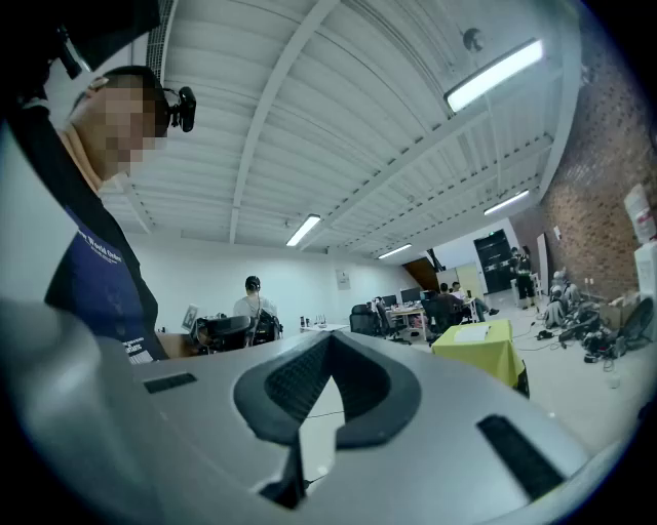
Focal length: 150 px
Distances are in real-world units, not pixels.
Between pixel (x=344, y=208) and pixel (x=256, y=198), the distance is 1.54 m.
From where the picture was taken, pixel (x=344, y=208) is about 2.73 m away.
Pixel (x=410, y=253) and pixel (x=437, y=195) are 3.07 m apart.
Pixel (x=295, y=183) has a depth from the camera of 2.16 m.
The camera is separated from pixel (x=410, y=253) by 5.41 m.
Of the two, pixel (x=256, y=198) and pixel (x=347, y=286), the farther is pixel (x=347, y=286).
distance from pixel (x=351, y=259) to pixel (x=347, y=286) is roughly 0.95 m
